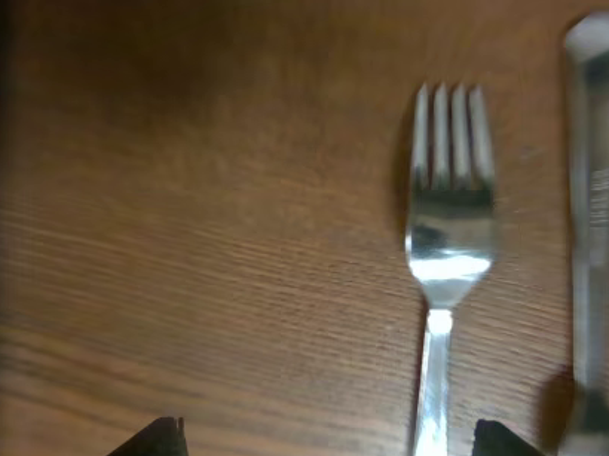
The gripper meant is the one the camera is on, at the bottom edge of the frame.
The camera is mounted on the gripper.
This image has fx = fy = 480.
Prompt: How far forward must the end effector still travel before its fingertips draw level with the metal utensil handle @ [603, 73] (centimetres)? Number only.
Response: 8.9

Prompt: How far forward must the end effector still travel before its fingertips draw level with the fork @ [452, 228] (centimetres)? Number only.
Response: 7.0

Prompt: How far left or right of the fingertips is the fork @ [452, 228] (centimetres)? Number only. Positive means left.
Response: -4.0

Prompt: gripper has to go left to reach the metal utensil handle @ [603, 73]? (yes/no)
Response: no

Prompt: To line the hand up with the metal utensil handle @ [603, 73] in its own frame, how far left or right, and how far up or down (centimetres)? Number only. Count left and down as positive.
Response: [-8.7, -6.4]

